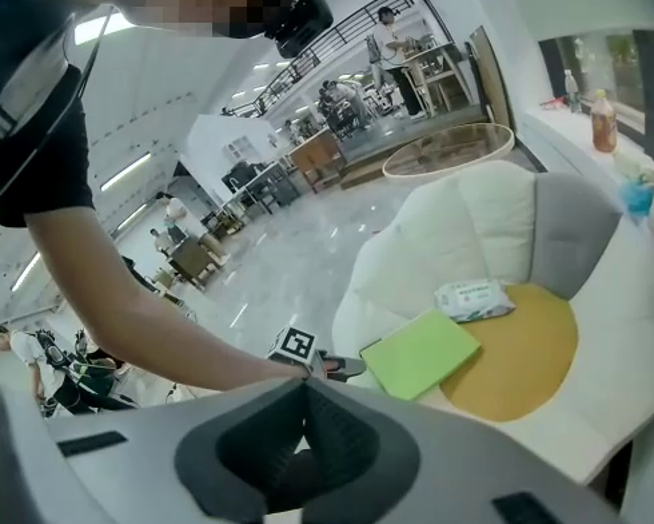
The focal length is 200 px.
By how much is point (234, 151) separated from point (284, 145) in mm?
1140

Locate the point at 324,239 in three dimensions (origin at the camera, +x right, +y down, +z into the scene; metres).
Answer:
(-0.017, -0.200, 1.827)

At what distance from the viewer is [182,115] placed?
3030 mm

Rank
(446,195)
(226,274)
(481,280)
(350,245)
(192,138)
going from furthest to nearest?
(192,138), (226,274), (350,245), (446,195), (481,280)

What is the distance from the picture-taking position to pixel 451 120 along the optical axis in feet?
6.079

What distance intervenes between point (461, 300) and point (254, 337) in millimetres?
1247

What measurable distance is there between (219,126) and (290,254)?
387.9cm

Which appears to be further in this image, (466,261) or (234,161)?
(234,161)

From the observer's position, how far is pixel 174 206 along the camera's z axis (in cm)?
274.8

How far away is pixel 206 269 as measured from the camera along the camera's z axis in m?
3.316

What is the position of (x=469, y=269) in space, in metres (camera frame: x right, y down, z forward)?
(0.428, 0.016, 0.552)

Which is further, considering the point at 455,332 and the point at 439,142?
the point at 439,142

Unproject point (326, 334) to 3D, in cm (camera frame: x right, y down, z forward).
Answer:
(0.0, 37.1, 99.5)

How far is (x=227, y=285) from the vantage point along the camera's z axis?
2.409m

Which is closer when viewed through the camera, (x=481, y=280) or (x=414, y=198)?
(x=481, y=280)

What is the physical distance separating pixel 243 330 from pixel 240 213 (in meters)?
3.796

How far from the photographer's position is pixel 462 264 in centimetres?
56.1

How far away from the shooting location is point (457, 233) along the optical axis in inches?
22.48

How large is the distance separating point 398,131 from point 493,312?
9.756 feet

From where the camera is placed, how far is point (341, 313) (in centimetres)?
62.0

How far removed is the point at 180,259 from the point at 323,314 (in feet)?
9.451

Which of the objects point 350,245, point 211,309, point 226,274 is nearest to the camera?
point 350,245

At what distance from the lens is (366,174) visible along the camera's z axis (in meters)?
2.328
